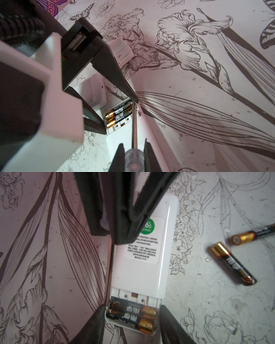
Input: Can you tell if the spot at [141, 131] is closer to the camera than the spot at [233, 23]? Answer yes or no.
Output: yes
Input: Estimate the true distance between the spot at [205, 33] and the spot at [233, 23]. Tell me briefly.
Output: Roughly 4 centimetres.
Input: Give the depth of the spot at [224, 15] relative to the camera. Tell me briefly.
Output: Depth: 18 centimetres.
Input: What distance is the spot at [273, 157] from the camera at? Tell me briefly.
Output: Roughly 11 centimetres from the viewpoint.
Input: Depth estimate for the spot at [90, 148], please. Tell me briefly.
Output: 17 centimetres.
Input: Find the depth of the spot at [176, 24]. Tell me briefly.
Output: 21 centimetres from the camera.
